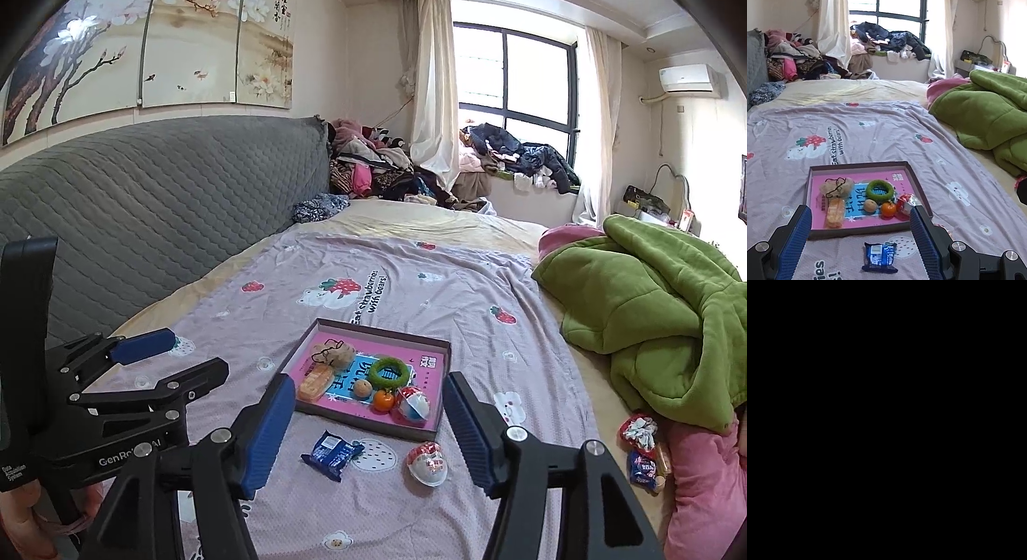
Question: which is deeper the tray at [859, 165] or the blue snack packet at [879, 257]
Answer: The tray.

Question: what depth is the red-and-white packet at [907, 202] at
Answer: 42.4 cm.

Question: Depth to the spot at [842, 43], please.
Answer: 227.0 cm.

